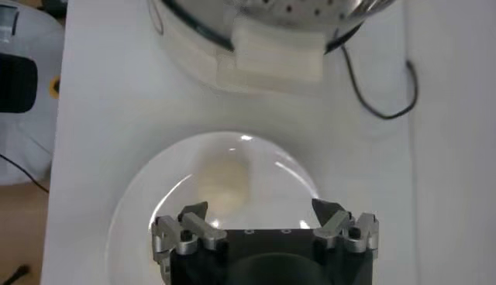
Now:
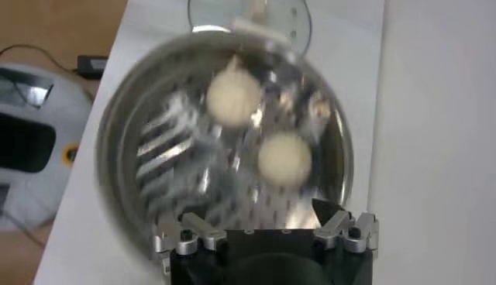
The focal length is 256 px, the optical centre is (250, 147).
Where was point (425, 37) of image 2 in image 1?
out of view
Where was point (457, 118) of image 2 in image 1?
out of view
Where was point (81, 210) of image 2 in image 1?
[90, 68]
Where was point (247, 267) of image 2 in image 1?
on the gripper
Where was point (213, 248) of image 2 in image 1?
on the gripper
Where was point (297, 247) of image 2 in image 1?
on the gripper
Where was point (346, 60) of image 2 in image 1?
out of view
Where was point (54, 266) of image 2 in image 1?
[73, 132]
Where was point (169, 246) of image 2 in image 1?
on the gripper
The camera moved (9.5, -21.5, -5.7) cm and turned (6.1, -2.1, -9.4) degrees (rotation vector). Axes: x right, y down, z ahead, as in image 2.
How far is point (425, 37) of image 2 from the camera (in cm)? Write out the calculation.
In image 1: out of view, so can't triangulate
Depth ≈ 52.7 cm
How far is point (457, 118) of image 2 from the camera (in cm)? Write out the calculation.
In image 1: out of view, so can't triangulate
Depth ≈ 50.2 cm
